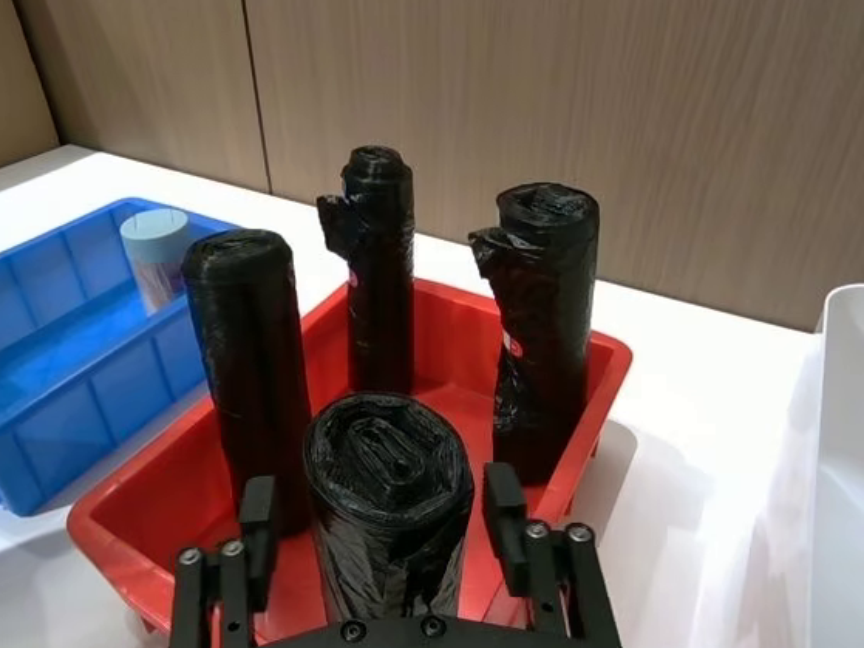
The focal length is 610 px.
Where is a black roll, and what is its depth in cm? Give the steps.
Location: (385, 461)
Opposite edges: (315, 509), (472, 500)
Size in the image = √((472 − 315)² + (509 − 500)²) = 157 px
Real size ≈ 3.8 cm
Distance = focal length × real size ÷ size in the image = 610 × 3.8 ÷ 157 = 14.8 cm
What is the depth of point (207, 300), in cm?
24.2
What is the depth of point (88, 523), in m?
0.248
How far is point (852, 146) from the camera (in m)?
0.377
